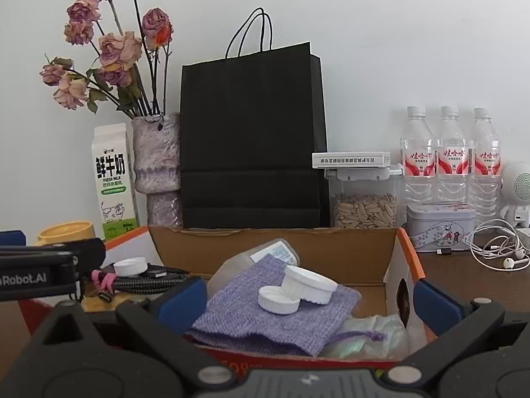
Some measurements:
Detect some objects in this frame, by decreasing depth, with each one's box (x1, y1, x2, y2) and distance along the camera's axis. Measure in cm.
1. clear plastic water bottle: [400, 106, 436, 217]; 53.3 cm
2. white plastic cap: [407, 106, 426, 117]; 52.9 cm
3. milk carton: [92, 124, 139, 241]; 52.0 cm
4. white plastic cap: [441, 105, 459, 117]; 52.0 cm
5. clear plastic water bottle: [437, 106, 470, 203]; 51.1 cm
6. clear plastic water bottle: [468, 107, 501, 223]; 50.6 cm
7. white plastic cap: [474, 107, 491, 119]; 50.5 cm
8. clear plastic food container: [325, 165, 403, 229]; 49.3 cm
9. dried pink rose: [40, 64, 65, 86]; 49.1 cm
10. dried pink rose: [64, 21, 94, 44]; 45.1 cm
11. dried pink rose: [53, 72, 88, 110]; 44.9 cm
12. dried pink rose: [99, 31, 142, 72]; 43.3 cm
13. dried pink rose: [142, 8, 172, 50]; 42.8 cm
14. cardboard box: [106, 227, 433, 375]; 35.5 cm
15. white plastic cap: [258, 286, 300, 315]; 21.1 cm
16. purple cloth: [188, 255, 361, 356]; 18.7 cm

